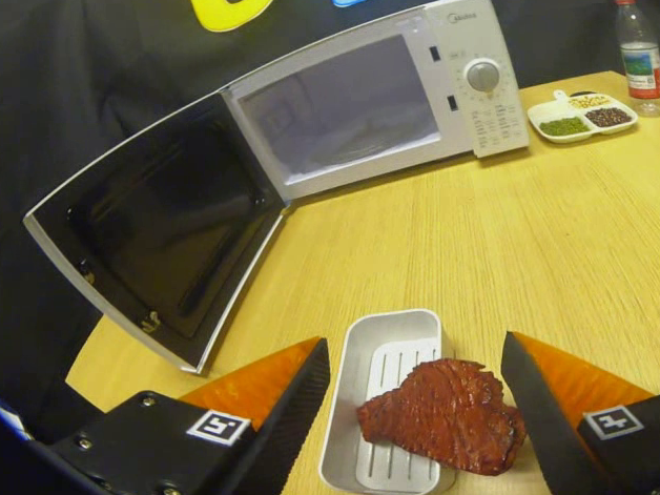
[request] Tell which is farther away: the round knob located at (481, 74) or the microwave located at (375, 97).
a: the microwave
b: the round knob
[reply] a
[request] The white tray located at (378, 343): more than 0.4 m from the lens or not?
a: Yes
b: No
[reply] b
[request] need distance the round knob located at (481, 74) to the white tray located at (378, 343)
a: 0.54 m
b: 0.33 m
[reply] b
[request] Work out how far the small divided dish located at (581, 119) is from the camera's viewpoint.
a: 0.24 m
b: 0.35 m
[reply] b
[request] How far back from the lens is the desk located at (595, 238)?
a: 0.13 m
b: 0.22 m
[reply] b
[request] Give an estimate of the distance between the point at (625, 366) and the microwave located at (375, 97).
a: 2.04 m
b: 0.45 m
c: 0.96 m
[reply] b
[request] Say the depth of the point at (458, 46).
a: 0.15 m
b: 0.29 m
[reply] b
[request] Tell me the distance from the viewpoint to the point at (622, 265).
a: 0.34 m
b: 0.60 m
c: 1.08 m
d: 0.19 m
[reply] d
